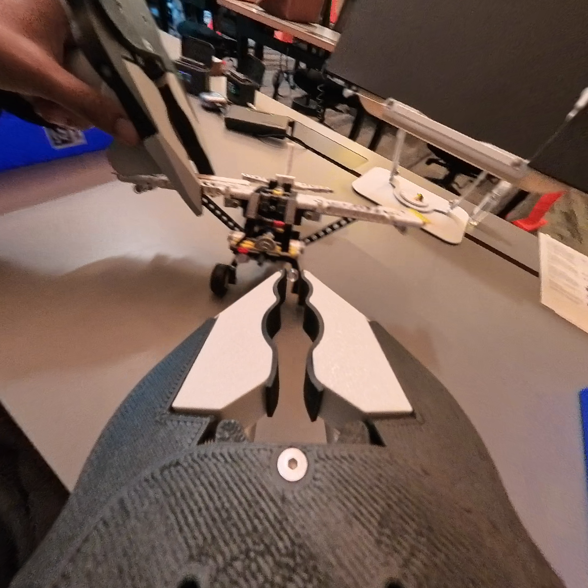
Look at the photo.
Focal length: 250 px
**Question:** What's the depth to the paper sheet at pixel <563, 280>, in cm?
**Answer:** Roughly 44.6 cm.

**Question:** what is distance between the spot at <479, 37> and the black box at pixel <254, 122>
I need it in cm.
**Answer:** Roughly 36.7 cm.

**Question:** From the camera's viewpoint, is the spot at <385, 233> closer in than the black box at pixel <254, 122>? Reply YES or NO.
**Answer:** YES.

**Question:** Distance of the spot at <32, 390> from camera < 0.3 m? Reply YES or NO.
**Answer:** YES.

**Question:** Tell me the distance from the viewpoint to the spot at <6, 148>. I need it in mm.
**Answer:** Roughly 283 mm.

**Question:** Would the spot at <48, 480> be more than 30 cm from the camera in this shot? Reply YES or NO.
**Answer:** NO.

